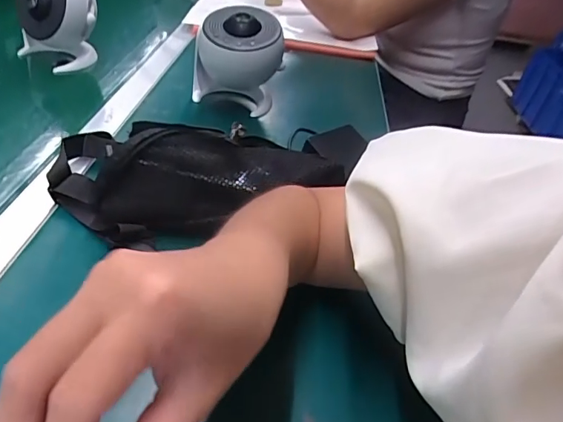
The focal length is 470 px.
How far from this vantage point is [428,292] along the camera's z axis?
0.27 metres

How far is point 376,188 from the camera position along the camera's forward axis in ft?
0.96

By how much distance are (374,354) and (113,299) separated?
247 millimetres

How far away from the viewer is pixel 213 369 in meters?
0.16

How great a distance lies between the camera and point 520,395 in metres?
0.22

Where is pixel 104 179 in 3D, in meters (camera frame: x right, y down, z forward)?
(-0.157, -0.028, 0.402)

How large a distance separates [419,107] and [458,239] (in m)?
0.92

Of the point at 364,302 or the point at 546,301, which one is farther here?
the point at 364,302

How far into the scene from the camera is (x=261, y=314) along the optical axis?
0.18 m

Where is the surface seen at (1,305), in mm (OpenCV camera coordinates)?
(-212, 72, 331)

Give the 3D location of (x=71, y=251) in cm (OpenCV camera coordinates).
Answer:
(-18.4, 3.5, 39.3)

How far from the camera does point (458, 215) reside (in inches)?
10.25

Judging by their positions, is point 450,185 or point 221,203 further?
point 221,203

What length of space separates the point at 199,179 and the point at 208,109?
0.941 feet

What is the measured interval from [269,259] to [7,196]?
0.35m

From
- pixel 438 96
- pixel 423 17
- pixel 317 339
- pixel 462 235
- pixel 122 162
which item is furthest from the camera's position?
pixel 438 96

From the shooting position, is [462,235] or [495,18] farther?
[495,18]

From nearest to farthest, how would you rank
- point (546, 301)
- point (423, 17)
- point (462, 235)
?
point (546, 301) → point (462, 235) → point (423, 17)

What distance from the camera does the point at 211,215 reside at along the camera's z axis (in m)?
0.42

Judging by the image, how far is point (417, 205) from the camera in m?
0.27

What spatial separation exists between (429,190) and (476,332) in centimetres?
7.9

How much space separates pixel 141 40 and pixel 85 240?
0.62m

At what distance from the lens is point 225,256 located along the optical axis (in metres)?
0.19
